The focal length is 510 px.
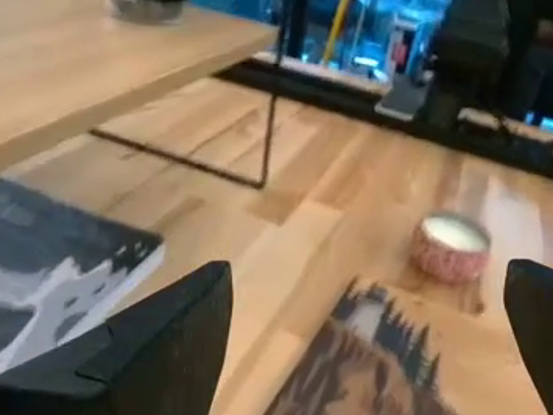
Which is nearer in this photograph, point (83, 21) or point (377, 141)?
point (83, 21)

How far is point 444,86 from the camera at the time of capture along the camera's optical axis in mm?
604

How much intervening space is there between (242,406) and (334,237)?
18.4cm

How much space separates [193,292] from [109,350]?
0.02 m

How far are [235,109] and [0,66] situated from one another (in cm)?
39.1

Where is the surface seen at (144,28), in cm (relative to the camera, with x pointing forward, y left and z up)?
(33.7, 8.7, 11.8)

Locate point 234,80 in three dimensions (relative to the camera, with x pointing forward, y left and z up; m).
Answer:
(0.709, 0.058, 0.178)

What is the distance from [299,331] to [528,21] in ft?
2.67

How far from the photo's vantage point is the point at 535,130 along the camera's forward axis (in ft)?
2.25

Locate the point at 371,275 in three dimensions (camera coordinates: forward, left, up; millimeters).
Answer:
(386, -74, -52)

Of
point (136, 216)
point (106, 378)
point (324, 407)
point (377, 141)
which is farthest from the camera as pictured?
point (377, 141)

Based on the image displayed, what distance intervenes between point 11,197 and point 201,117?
0.825 feet

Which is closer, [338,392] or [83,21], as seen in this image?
[338,392]

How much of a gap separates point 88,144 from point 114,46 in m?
0.22

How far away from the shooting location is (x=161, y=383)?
0.07 meters

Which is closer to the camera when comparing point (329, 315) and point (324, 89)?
point (329, 315)

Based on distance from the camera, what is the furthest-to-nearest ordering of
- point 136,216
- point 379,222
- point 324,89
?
1. point 324,89
2. point 379,222
3. point 136,216

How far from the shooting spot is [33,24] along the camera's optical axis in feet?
1.02

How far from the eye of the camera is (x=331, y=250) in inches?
16.03

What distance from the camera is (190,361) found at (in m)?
0.09

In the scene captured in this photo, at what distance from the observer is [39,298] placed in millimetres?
310

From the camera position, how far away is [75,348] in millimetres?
71

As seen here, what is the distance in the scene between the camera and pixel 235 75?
27.72 inches
